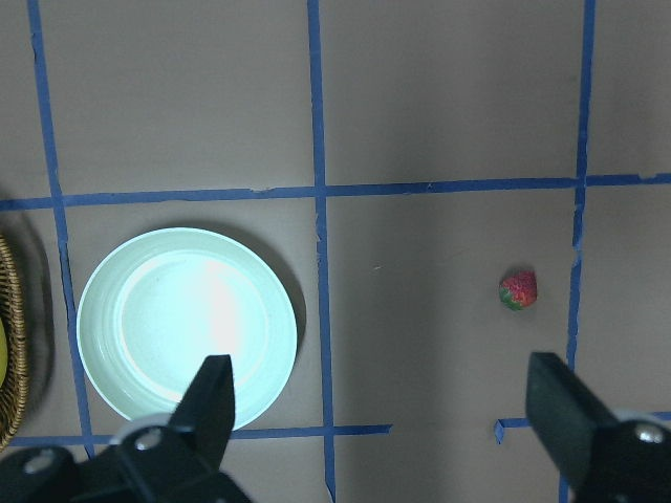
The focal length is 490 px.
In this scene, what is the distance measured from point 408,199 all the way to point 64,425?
1.311 feet

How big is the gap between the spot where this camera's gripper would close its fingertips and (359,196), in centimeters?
30.0

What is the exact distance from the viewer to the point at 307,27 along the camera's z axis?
0.42m

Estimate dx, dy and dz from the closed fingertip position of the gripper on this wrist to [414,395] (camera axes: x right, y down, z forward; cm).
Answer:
(5.8, 10.5, 32.2)

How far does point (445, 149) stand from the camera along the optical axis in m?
0.44

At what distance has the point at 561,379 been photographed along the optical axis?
12.7 centimetres

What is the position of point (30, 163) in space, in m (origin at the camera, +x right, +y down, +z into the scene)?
(-0.278, -0.076, 0.435)

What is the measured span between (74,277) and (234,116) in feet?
0.69

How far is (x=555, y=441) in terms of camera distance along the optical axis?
12.8 centimetres

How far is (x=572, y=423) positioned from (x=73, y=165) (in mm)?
450

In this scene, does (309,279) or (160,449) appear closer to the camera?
(160,449)

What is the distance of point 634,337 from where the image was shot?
0.48 metres

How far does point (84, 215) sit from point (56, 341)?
0.412ft

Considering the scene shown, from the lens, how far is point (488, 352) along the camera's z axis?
0.48m

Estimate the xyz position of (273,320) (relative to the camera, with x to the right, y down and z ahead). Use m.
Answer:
(-0.065, 0.065, 0.454)

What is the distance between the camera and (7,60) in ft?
1.37

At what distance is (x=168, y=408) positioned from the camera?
0.47 m

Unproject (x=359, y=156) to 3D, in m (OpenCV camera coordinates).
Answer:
(0.014, -0.083, 0.440)

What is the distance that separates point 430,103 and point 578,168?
14.8 centimetres

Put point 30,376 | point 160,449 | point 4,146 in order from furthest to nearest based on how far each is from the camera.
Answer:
point 30,376, point 4,146, point 160,449

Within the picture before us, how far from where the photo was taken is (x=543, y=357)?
13.9cm

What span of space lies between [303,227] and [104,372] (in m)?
0.23

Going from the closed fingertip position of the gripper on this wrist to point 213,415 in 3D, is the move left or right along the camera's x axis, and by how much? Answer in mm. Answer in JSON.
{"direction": "left", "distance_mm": 44}

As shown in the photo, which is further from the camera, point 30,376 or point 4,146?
point 30,376

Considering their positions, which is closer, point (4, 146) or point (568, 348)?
point (4, 146)

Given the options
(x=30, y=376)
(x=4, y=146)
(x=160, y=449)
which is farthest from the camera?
(x=30, y=376)

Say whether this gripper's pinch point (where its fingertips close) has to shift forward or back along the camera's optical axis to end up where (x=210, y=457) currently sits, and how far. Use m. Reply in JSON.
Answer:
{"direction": "back", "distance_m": 0.041}
